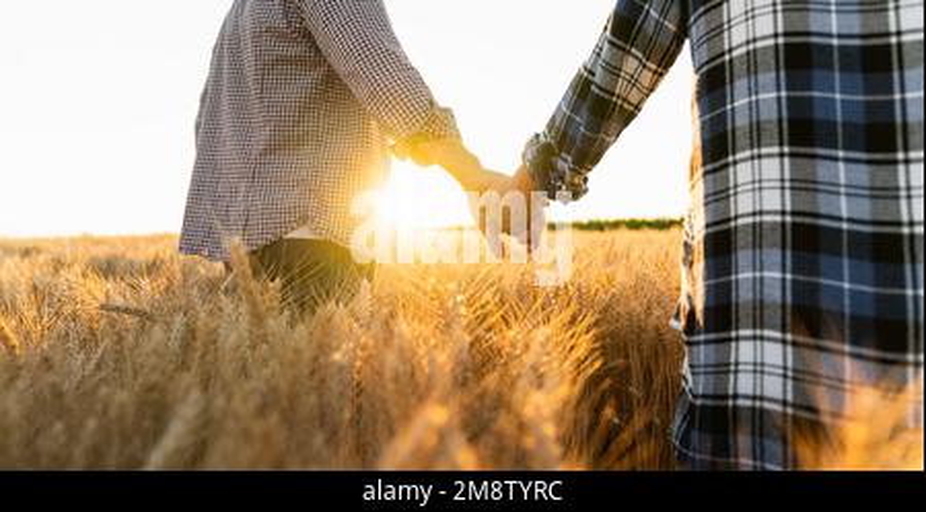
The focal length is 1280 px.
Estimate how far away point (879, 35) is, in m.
1.783
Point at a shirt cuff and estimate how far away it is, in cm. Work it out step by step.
Pixel: (554, 171)
Opposite edges: (527, 142), (579, 198)
Span in the image = √((579 − 527)² + (198 − 142)²) = 76 px
Actual span ≈ 15.3 cm
Depth = focal length × actual span / span in the image = 1280 × 15.3 / 76 = 257.7 cm
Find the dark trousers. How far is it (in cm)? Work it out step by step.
Pixel: (309, 272)
Opposite edges: (252, 264), (371, 280)
Span in the image = √((371 − 252)² + (280 − 264)²) = 120 px
Actual span ≈ 23.8 cm
Depth = focal length × actual span / span in the image = 1280 × 23.8 / 120 = 253.9 cm
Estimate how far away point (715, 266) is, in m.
1.853
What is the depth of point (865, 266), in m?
1.758
